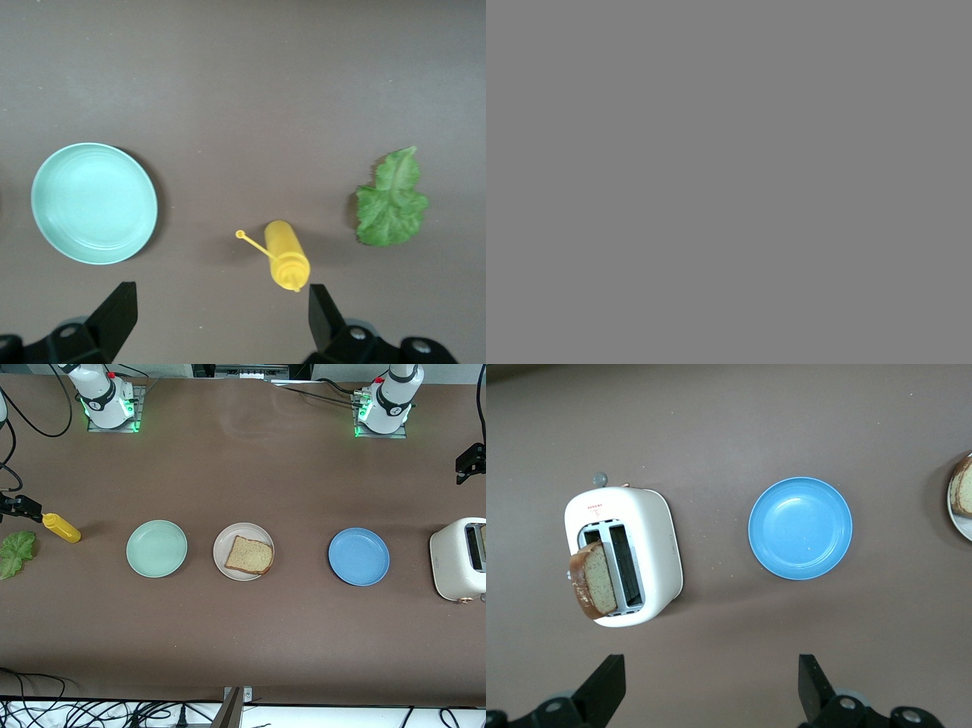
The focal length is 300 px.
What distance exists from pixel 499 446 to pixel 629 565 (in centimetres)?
41.2

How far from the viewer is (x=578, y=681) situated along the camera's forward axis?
0.669 m

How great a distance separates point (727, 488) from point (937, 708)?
638 mm

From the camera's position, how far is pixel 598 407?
58.5cm

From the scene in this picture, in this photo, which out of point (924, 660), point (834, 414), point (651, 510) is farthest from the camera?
point (924, 660)

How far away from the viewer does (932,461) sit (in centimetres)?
55.6

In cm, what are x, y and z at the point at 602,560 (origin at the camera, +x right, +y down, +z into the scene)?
(-19.9, 1.8, 45.2)

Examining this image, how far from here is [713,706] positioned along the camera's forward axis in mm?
653

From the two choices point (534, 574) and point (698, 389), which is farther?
point (534, 574)

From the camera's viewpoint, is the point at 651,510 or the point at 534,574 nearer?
the point at 651,510

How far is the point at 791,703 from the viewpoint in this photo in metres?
0.639

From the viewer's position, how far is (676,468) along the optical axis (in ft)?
1.938

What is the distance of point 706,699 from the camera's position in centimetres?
65.2

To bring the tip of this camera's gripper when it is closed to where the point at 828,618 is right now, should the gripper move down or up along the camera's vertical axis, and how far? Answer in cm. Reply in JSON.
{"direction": "down", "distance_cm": 8.2}

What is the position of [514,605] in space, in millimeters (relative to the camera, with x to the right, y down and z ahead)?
(-486, 127, 655)

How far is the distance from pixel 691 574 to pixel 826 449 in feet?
1.202

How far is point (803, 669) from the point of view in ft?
0.452

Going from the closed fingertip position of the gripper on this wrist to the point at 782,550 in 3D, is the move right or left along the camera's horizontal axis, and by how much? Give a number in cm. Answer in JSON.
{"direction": "right", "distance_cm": 11.4}

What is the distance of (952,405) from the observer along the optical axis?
1.777 ft

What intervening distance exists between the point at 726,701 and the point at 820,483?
0.506 metres

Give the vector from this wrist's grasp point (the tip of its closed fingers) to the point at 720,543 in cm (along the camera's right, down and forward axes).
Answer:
(-1.3, -7.4, 44.0)

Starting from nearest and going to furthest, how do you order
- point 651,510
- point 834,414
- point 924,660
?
1. point 651,510
2. point 834,414
3. point 924,660

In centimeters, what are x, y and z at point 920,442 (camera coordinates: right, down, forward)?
(35.9, -20.3, 55.4)

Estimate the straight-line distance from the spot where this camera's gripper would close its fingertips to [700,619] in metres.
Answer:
0.477

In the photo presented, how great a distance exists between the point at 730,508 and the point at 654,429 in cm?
21.9
